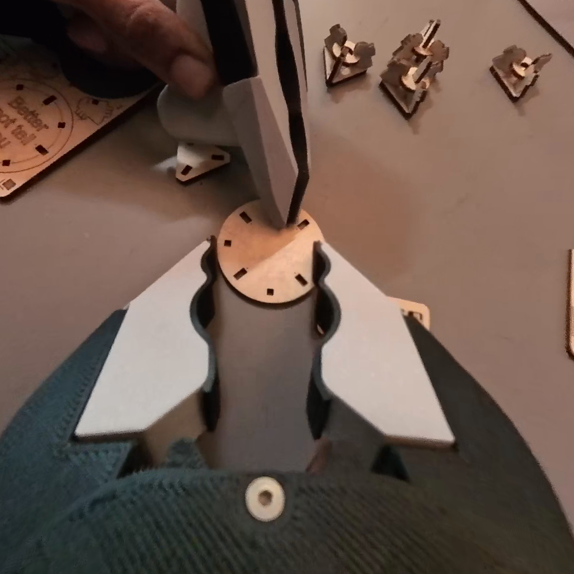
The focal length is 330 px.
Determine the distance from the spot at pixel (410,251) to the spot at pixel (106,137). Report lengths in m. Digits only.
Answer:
0.166
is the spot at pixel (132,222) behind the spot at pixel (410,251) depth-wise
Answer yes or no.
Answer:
No.
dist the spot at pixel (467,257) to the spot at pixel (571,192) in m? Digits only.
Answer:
0.087
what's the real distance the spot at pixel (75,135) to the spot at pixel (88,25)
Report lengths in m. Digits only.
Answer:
0.047
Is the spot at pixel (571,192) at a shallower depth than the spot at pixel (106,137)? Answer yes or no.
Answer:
No.
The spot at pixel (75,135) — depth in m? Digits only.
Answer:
0.151
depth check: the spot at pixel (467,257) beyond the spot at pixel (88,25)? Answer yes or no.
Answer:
Yes.
